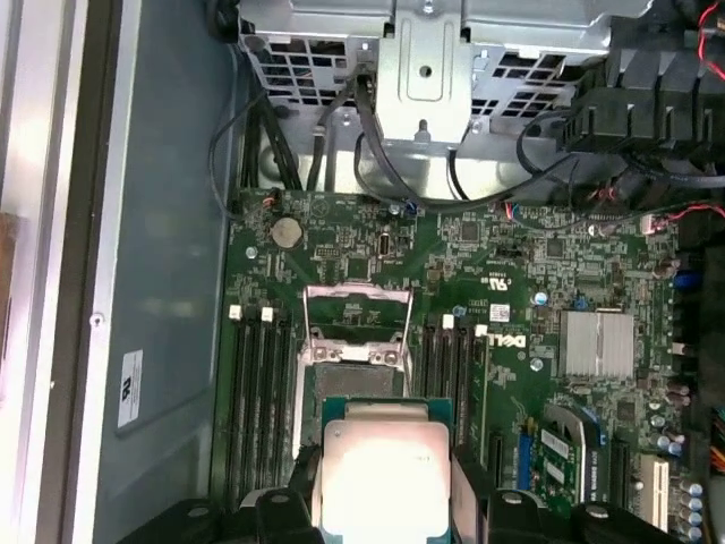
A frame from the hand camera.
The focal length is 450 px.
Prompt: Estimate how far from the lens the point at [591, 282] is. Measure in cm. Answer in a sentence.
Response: The range from the camera to the point at [591, 282] is 30.1 cm.

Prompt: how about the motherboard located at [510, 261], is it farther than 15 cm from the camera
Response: Yes

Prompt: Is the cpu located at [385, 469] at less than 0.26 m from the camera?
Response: Yes

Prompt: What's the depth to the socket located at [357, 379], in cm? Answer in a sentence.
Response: Relative to the camera, the socket located at [357, 379] sits at a depth of 29.5 cm.

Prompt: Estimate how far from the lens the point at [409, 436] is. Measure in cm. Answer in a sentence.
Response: The camera is separated from the point at [409, 436] by 14.9 cm.

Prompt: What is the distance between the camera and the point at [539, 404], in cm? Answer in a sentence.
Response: The point at [539, 404] lies at roughly 29.6 cm from the camera.

